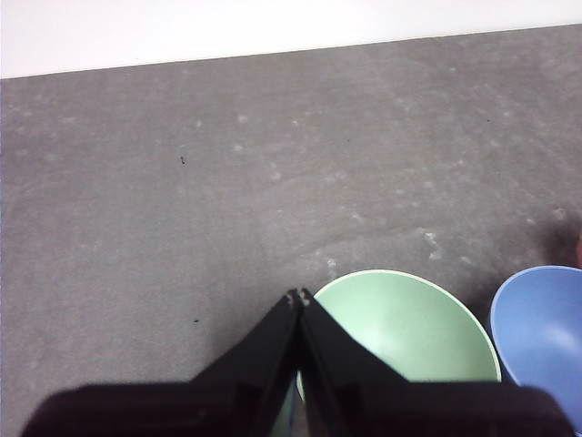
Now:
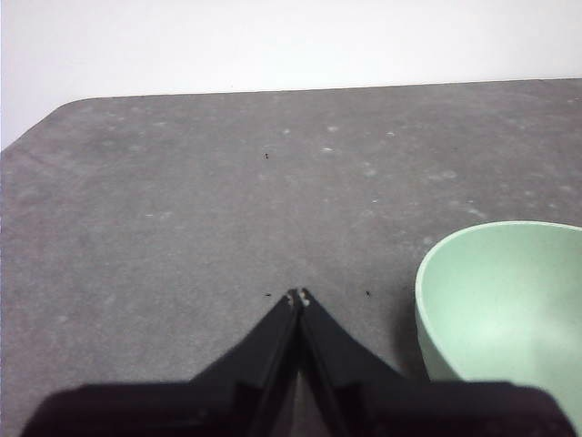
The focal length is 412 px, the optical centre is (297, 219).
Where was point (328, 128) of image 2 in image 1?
[239, 118]
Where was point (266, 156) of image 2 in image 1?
[182, 160]
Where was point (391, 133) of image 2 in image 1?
[295, 122]
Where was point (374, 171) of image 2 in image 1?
[279, 174]
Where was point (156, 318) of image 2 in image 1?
[110, 354]
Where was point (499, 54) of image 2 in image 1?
[396, 15]
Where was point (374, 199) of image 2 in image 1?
[278, 209]
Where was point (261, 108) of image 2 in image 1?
[171, 90]
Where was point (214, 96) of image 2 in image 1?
[120, 72]
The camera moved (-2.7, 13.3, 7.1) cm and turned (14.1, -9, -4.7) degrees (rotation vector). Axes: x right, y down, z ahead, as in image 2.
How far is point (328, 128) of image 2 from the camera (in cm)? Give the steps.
Match in image 1: (239, 118)
Lens distortion: small
Without the rotation = (239, 118) rotated by (-14.1, 9, 4.7) degrees = (309, 220)
Shift in y = 220 - 128 = 92 px
Pixels from centre = 220 - 219 = 1 px
Depth = (focal length · move down - pixels from centre · move ahead) / shift = (412 · 13.3 - 1 · 7.1) / 92 = (5479.6 - 7.1) / 92 = 5472.5 / 92 = 59.5 cm
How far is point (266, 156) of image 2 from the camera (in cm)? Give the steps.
Match in image 1: (182, 160)
Lens distortion: small
Without the rotation = (182, 160) rotated by (-14.1, 9, 4.7) degrees = (251, 256)
Shift in y = 256 - 156 = 100 px
Pixels from centre = 256 - 219 = 37 px
Depth = (focal length · move down - pixels from centre · move ahead) / shift = (412 · 13.3 - 37 · 7.1) / 100 = (5479.6 - 262.7) / 100 = 5216.9 / 100 = 52.2 cm
